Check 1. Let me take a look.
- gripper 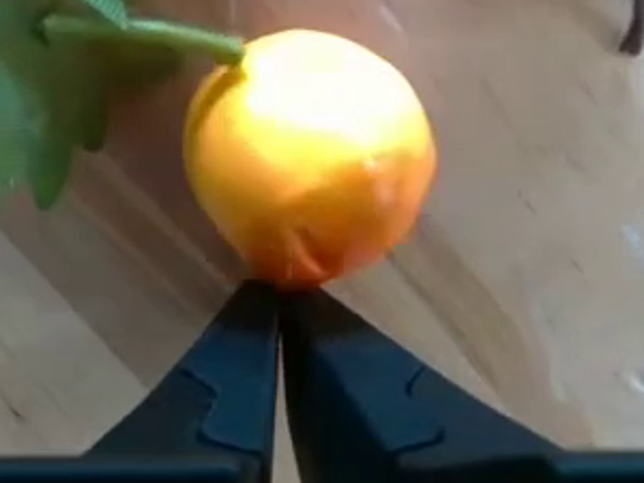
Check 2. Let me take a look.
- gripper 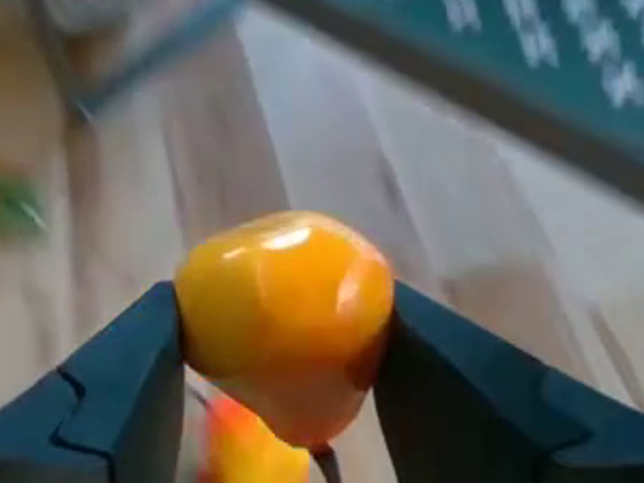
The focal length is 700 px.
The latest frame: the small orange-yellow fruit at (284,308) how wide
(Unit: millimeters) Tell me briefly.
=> I'd estimate 29 mm.
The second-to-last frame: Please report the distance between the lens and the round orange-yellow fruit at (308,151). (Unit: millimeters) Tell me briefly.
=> Close to 85 mm.
